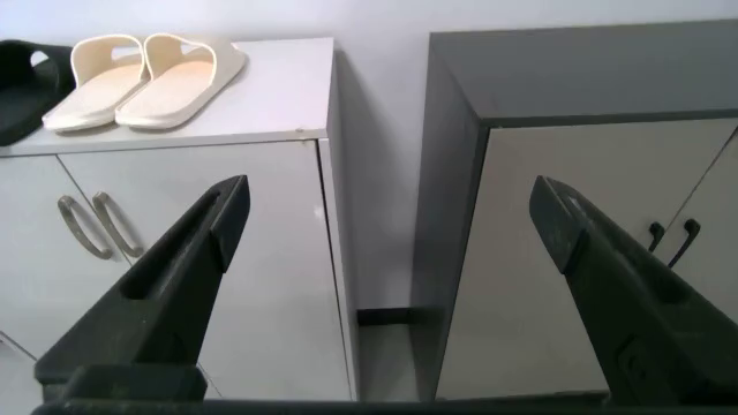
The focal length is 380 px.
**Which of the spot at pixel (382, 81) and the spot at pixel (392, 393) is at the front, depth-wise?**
the spot at pixel (382, 81)

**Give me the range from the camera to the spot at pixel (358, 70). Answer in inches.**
~25 inches

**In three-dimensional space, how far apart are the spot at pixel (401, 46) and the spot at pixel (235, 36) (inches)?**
~10 inches

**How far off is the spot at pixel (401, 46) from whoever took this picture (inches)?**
~24 inches

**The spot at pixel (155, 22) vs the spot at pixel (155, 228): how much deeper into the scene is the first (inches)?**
~4 inches

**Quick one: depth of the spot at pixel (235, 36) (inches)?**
~23 inches

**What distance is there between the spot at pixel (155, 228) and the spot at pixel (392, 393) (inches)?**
~29 inches

